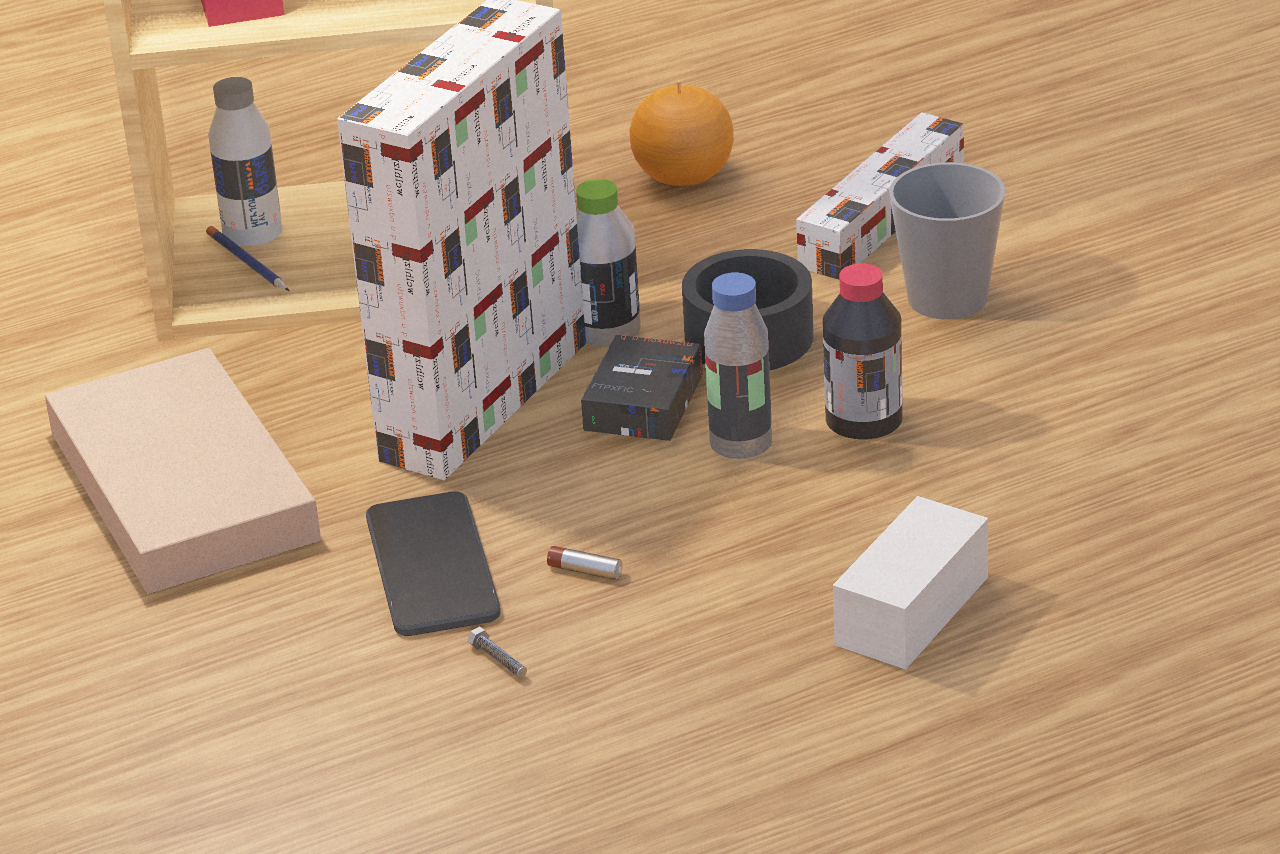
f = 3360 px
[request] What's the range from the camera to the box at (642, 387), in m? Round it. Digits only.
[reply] 2.4
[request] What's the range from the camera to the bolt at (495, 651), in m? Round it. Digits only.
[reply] 2.2
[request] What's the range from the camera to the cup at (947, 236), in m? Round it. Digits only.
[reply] 2.5
